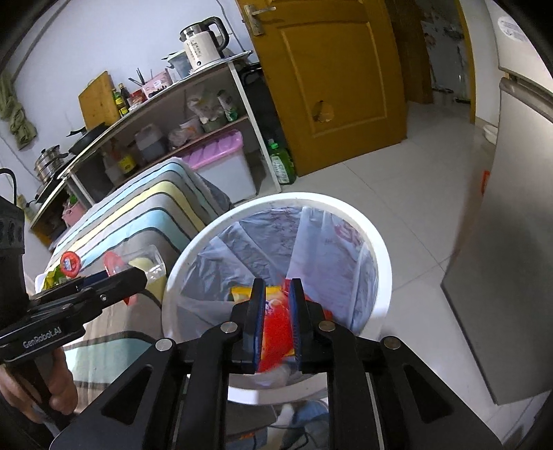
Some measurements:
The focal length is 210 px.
> What's the range from the camera to the surface at column 183, row 379, in mm?
60 mm.
> What's the camera depth reading for the liner near column 332, row 249, in mm?
273 mm.
> Which is at a greater distance from the camera, the surface at column 350, row 155 or the surface at column 383, row 199?
The surface at column 350, row 155.
